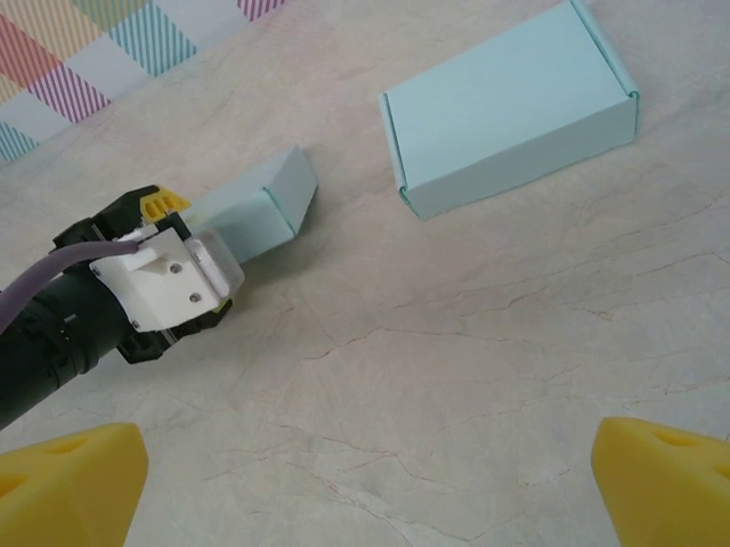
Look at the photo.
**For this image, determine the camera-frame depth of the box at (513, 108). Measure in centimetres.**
The camera is 29.1cm from the box at (513, 108).

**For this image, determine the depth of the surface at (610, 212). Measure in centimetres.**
The camera is 27.9cm from the surface at (610, 212).

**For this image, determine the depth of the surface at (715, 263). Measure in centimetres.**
The camera is 24.3cm from the surface at (715, 263).

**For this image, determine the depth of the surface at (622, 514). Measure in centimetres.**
The camera is 8.4cm from the surface at (622, 514).

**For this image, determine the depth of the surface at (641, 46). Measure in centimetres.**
The camera is 31.4cm from the surface at (641, 46).

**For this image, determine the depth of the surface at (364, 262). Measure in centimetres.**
The camera is 35.1cm from the surface at (364, 262).

